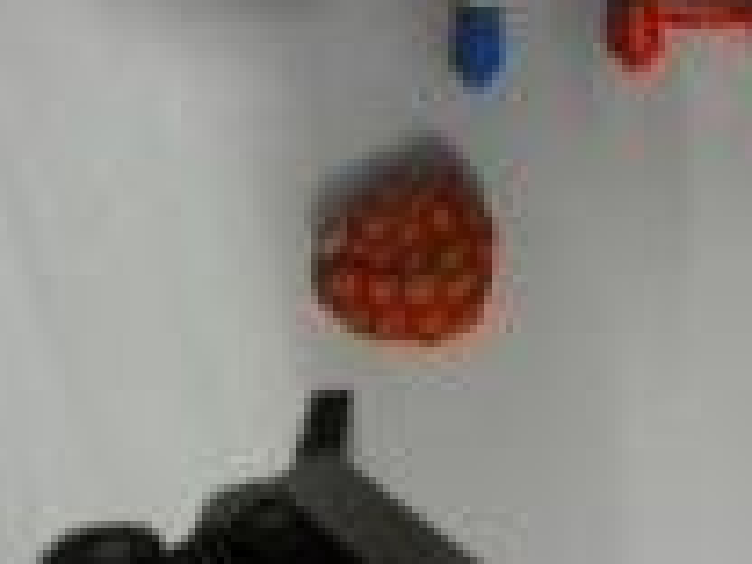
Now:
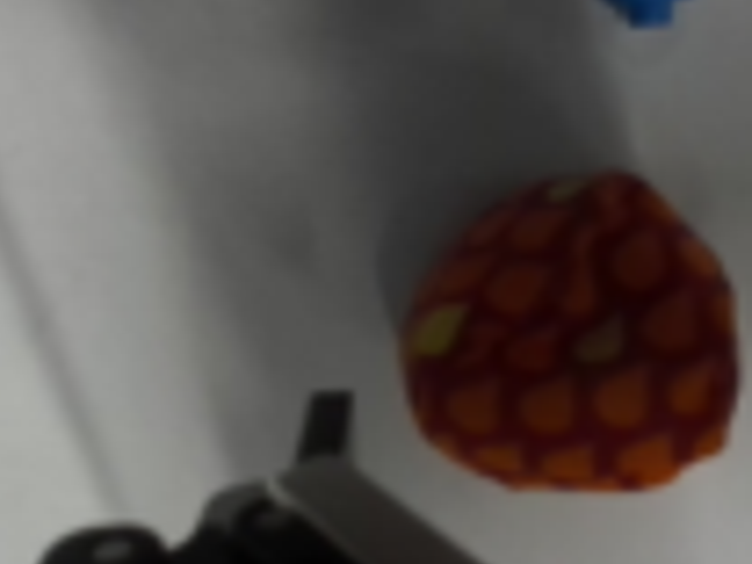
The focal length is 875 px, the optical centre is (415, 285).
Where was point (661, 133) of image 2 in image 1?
[481, 146]
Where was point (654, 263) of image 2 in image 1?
[449, 221]
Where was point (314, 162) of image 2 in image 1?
[276, 138]
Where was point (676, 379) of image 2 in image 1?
[451, 283]
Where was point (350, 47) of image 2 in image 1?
[304, 74]
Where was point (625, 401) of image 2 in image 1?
[422, 291]
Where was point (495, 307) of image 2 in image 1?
[363, 234]
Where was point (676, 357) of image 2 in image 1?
[452, 272]
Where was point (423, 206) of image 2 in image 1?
[338, 171]
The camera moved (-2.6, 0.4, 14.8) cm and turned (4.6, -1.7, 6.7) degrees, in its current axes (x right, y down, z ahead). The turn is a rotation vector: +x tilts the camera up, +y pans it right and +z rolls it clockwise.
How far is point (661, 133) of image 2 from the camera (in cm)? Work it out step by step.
Match in image 1: (481, 146)
Lens distortion: small
Corrected for the turn = (481, 146) rotated by (-4.6, 1.7, -6.7) degrees = (494, 209)
Parallax in x = 494 - 661 = -167 px
Pixels from centre = 494 - 415 = 79 px
Depth = (focal length · move right - pixels from centre · move ahead) / parallax = (875 · (-2.6) - 79 · 14.8) / (-167) = (-2275 - 1169.2) / (-167) = -3444.2 / (-167) = 20.6 cm
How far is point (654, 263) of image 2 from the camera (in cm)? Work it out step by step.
Match in image 1: (449, 221)
Lens distortion: small
Corrected for the turn = (449, 221) rotated by (-4.6, 1.7, -6.7) degrees = (471, 286)
Parallax in x = 471 - 654 = -183 px
Pixels from centre = 471 - 415 = 56 px
Depth = (focal length · move right - pixels from centre · move ahead) / parallax = (875 · (-2.6) - 56 · 14.8) / (-183) = (-2275 - 828.8) / (-183) = -3103.8 / (-183) = 17.0 cm
